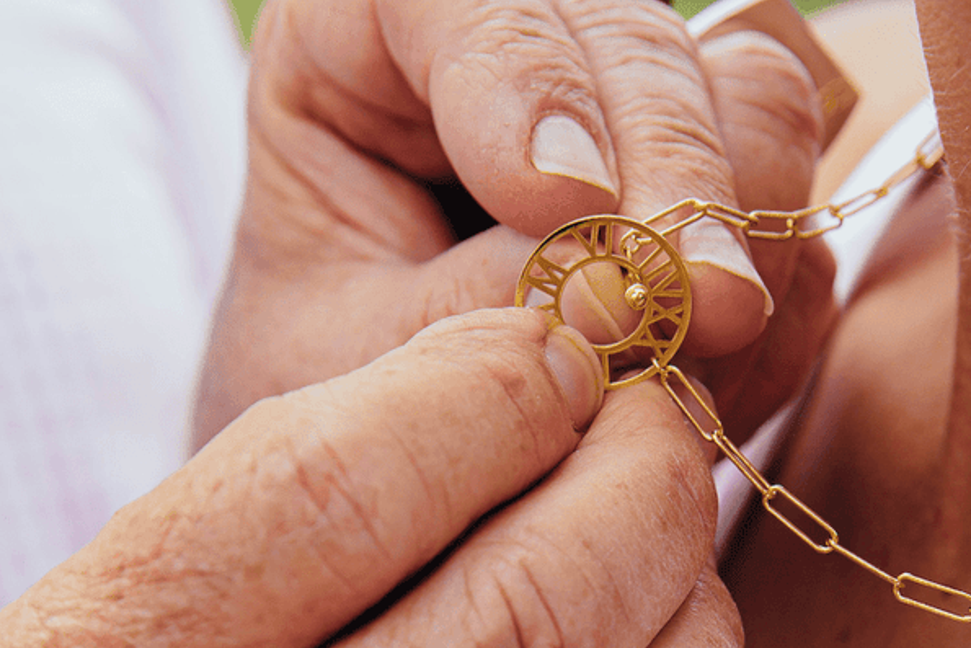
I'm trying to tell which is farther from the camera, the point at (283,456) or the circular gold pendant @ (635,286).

circular gold pendant @ (635,286)

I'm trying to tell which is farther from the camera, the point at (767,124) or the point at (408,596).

point at (767,124)

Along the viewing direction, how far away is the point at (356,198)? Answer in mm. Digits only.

237

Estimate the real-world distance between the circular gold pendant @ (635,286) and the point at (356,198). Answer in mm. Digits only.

61

